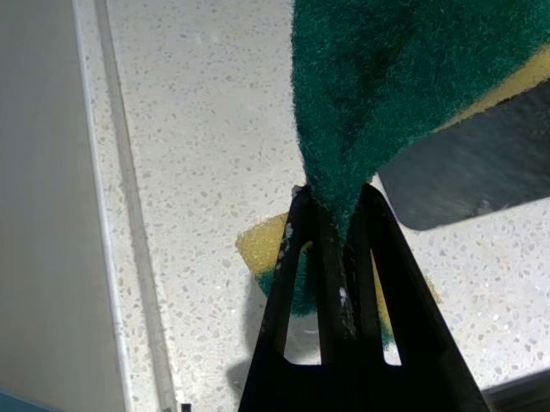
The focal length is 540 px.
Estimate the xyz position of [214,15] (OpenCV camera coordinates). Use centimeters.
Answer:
(-4.9, -15.6, 45.0)

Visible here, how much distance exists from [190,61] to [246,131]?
8.1 centimetres

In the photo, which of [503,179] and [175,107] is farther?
[503,179]

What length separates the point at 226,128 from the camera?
396 millimetres

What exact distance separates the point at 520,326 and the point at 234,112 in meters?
0.240

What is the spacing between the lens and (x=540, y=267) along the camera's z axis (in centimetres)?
33.2

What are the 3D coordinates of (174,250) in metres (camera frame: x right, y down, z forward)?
(-0.065, 0.029, 0.353)

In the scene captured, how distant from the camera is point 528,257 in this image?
0.336m

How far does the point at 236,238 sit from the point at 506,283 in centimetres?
17.2

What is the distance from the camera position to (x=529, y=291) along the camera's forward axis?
32.5 centimetres

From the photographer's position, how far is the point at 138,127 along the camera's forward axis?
0.398 metres

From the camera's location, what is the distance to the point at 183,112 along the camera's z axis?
40.3 centimetres

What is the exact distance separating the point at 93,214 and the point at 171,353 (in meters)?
0.092

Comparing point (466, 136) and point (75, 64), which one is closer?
point (75, 64)

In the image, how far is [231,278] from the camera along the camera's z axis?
0.342 metres

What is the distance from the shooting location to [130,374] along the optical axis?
27.5cm

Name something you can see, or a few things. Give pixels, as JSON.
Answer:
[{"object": "sponge", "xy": [405, 41]}]
